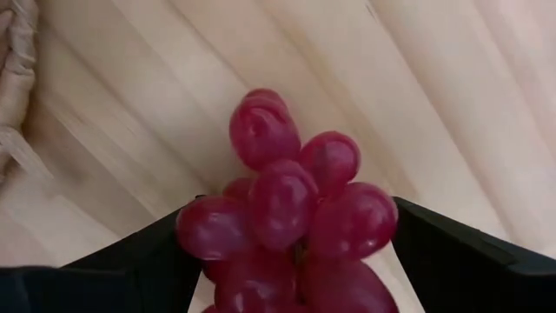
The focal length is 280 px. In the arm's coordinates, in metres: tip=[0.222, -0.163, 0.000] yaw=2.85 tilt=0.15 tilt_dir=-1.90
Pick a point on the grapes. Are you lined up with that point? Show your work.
Grapes: at (287, 209)
Where the gripper would land: (302, 205)
Offset right in the image: about -0.007 m
Offset up in the image: about 0.014 m
Image right, in the arm's axes = (cos(yaw), sin(yaw)) = (cos(2.85), sin(2.85)) = (-0.958, 0.287)
Image up, in the arm's axes = (-sin(yaw), cos(yaw)) = (-0.287, -0.958)
Move = offset right * image right + offset up * image up = -0.007 * (-0.958, 0.287) + 0.014 * (-0.287, -0.958) = (0.003, -0.015) m
New position = tip + move = (0.222, -0.163) + (0.003, -0.015) = (0.225, -0.178) m
Length of the move = sqrt(0.003^2 + (-0.015)^2) = 0.015 m
Lined up (within 0.02 m)? 0.015 < 0.02, so yes
